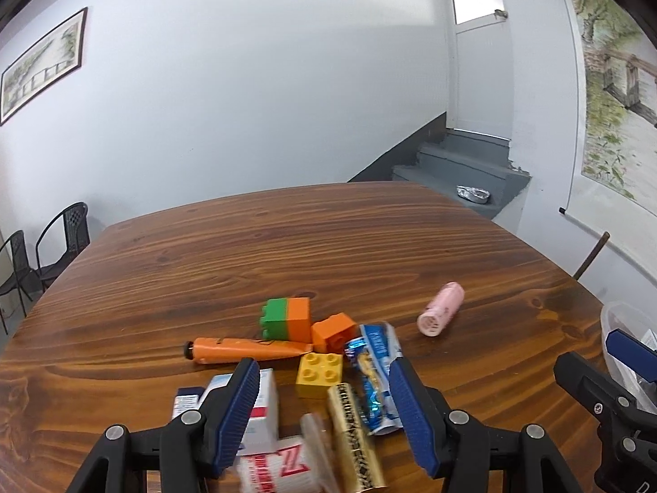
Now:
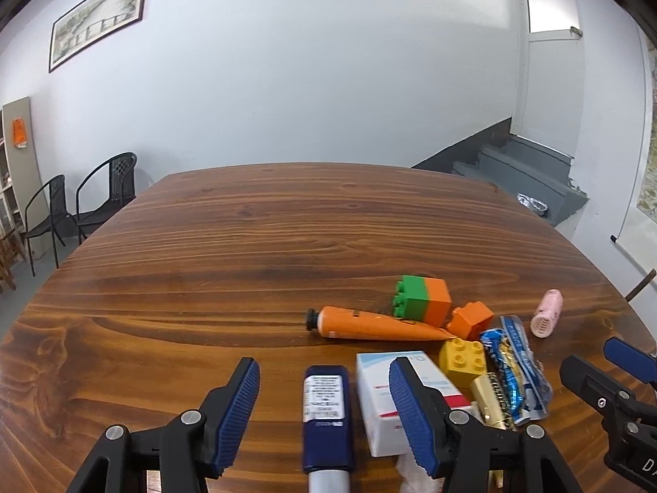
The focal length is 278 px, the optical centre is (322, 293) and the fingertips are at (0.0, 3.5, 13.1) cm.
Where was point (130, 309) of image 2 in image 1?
[71, 356]
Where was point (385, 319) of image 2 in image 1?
[244, 343]
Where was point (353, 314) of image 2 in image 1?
[217, 342]
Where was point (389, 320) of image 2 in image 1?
[248, 343]
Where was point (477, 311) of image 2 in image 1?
[336, 323]
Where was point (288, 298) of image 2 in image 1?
[182, 333]
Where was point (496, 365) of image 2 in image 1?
[356, 374]
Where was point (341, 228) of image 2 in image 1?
[241, 260]
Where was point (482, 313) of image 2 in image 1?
[341, 324]
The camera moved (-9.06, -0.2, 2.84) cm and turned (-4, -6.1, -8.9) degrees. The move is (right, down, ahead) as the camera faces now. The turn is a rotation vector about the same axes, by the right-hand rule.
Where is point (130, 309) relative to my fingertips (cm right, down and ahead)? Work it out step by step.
In image 1: (71, 356)
Lens distortion: too large to triangulate
Estimated depth ~ 23.2 cm
Right of the camera ~ -19.3 cm
Down from the camera ~ 1.6 cm
Offset = (right, down, depth) - fingertips = (-19.3, 1.6, 23.2) - (0.0, 3.5, 13.1) = (-19.3, -1.9, 10.1) cm
Between the fingers? no
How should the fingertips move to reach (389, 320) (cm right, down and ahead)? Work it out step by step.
In image 1: (248, 343)
Lens distortion: small
Corrected for the turn = (248, 343) rotated by (4, 6.1, 8.9) degrees = (274, 313)
Disparity in x = 274 - 389 = -115 px
Pixels from centre = 274 - 322 = -48 px
Depth = (focal length * move right - pixels from centre * move ahead) / disparity = (278 * (-9.06) - (-48) * 2.84) / (-115) = (-2518.68 - (-136.32)) / (-115) = -2382.36 / (-115) = 20.7 cm
Right of the camera ~ 5.2 cm
Down from the camera ~ 2.0 cm
Offset = (right, down, depth) - fingertips = (5.2, 2.0, 20.7) - (0.0, 3.5, 13.1) = (5.2, -1.5, 7.6) cm
Between the fingers? no
